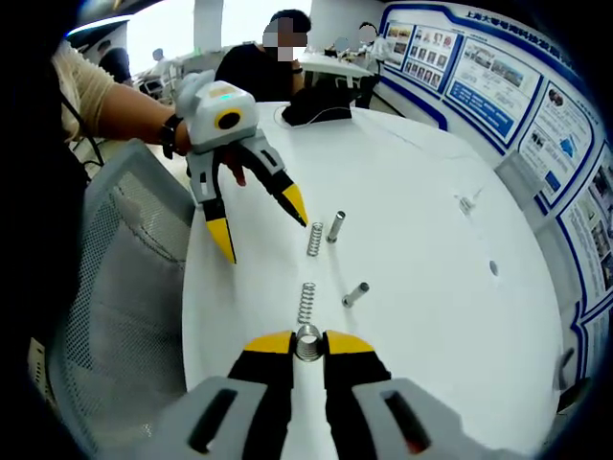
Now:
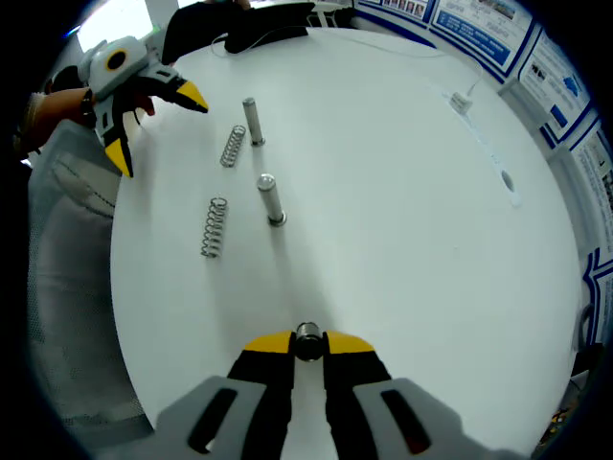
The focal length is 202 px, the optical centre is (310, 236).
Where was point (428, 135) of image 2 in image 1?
[441, 239]
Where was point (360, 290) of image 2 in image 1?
[395, 348]
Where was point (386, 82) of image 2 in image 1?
[415, 188]
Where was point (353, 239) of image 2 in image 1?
[393, 317]
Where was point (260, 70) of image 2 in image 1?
[320, 158]
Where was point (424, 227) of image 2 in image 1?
[433, 309]
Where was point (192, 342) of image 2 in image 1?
hidden
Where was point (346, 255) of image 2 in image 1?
[388, 327]
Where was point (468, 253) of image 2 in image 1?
[458, 324]
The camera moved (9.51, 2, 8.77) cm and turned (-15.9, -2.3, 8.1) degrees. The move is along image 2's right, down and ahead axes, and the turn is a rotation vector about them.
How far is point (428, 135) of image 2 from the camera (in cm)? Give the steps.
In image 1: (441, 239)
Lens distortion: too large to triangulate
Depth ≈ 21.9 cm
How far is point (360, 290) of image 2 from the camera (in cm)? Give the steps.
In image 1: (395, 348)
Lens distortion: too large to triangulate
Depth ≈ 15.6 cm
